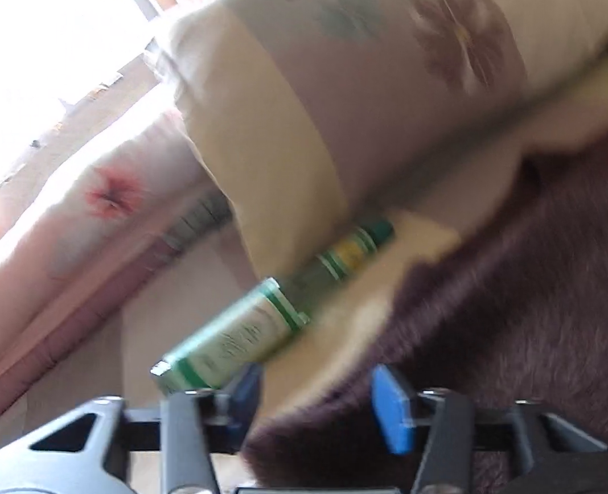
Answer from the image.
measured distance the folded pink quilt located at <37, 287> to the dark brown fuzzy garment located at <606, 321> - 672 millimeters
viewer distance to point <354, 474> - 193 millimeters
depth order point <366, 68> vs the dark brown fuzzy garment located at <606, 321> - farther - point <366, 68>
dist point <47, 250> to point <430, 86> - 543 millimeters
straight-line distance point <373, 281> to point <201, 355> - 162 millimeters
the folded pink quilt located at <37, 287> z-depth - 545 millimeters
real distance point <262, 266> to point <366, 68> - 222 millimeters
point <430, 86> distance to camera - 390 millimeters
